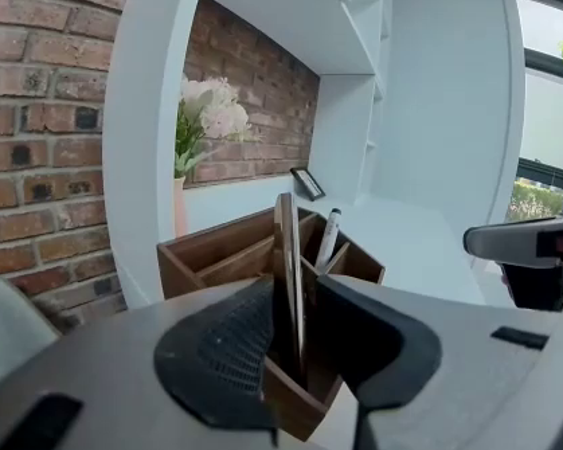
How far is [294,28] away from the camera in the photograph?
36.1cm

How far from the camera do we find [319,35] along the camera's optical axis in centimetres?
37.6

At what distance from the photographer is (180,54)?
108 millimetres

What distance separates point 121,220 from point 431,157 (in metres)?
1.130

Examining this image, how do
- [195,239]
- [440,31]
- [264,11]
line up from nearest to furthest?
[195,239], [264,11], [440,31]

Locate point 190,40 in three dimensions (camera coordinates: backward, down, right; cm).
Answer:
(-32.5, -40.7, -22.3)

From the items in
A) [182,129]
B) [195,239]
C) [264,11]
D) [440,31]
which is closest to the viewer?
[195,239]

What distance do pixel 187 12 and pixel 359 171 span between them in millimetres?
732

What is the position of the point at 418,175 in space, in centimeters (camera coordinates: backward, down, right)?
(-85.0, -21.9, 67.3)

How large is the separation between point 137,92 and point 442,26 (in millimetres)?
1316

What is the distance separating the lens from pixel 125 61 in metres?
0.150

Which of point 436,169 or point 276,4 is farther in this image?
point 436,169

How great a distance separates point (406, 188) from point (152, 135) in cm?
105.9

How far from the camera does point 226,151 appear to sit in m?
0.553

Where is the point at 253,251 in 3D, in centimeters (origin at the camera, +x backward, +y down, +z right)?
(-18.0, 2.4, -2.4)

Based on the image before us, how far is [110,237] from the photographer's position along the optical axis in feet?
1.008

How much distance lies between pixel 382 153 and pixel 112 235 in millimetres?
1063

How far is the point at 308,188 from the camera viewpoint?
2.454 feet

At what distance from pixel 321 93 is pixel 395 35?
58.7 centimetres

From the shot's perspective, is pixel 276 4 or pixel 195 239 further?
pixel 276 4

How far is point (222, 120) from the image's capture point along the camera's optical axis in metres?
0.229

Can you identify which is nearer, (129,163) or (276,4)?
(129,163)

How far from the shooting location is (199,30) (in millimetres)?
324
